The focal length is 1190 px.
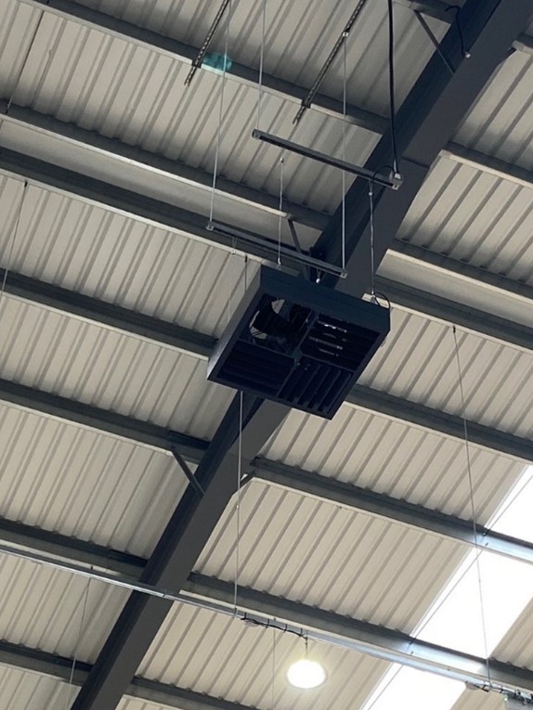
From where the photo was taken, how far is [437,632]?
16021mm

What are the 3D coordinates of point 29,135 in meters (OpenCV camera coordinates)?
(-2.48, -2.29, 12.40)

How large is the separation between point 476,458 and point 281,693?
4495 millimetres

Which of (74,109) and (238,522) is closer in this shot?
(74,109)

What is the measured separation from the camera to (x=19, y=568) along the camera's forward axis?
15059 mm

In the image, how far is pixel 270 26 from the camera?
11.9 metres

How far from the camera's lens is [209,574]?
50.6 feet

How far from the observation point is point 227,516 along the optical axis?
1484 cm

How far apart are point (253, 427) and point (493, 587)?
14.9 feet

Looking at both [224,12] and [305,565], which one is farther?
[305,565]

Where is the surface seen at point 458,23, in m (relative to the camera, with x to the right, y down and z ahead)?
(1.84, -3.18, 11.39)

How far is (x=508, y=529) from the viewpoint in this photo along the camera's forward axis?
15252 millimetres

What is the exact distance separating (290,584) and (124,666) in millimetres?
2380

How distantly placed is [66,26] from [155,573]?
6.67 metres

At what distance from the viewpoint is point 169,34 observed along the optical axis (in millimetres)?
11910

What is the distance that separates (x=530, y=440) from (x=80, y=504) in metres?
5.66

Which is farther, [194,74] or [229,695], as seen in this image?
[229,695]

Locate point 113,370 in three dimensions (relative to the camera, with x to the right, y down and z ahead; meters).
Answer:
(-1.79, 0.19, 13.90)

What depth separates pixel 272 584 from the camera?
51.1ft

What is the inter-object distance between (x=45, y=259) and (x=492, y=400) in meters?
5.59

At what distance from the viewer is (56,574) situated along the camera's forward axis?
15.2m
